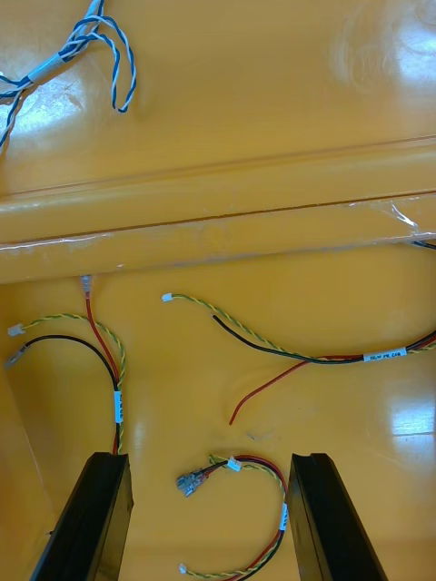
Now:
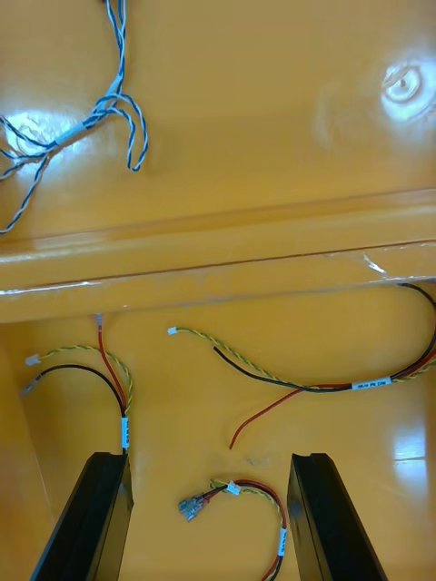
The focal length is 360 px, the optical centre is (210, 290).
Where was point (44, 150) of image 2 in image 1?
[15, 88]
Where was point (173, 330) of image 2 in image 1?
[168, 297]
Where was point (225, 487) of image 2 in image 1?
[225, 462]
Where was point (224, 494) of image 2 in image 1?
[224, 470]
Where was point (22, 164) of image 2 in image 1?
out of view
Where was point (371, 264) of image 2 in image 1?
[400, 215]
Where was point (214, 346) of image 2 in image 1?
[214, 314]
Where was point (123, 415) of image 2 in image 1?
[116, 388]
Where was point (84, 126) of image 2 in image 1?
[61, 57]
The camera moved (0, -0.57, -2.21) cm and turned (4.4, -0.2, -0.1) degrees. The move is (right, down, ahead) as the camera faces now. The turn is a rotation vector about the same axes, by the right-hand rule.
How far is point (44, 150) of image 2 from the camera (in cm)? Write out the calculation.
Same point in image 1: (15, 88)
Lens distortion: small
Corrected for the turn = (15, 88) rotated by (-4.4, 0.2, 0.1) degrees = (24, 123)
Parallax in y = 123 - 150 = -27 px
Pixels from centre = 123 - 290 = -167 px
Depth = (focal length * move down - pixels from centre * move ahead) / parallax = (360 * (-0.57) - (-167) * (-2.21)) / (-27) = (-205.2 - 369.07) / (-27) = -574.27 / (-27) = 21.3 cm
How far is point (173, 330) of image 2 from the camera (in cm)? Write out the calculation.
Same point in image 1: (168, 297)
Lens distortion: small
Corrected for the turn = (168, 297) rotated by (-4.4, 0.2, 0.1) degrees = (169, 325)
Parallax in y = 325 - 330 = -5 px, too small to triangulate
Depth by eye: about 22.7 cm
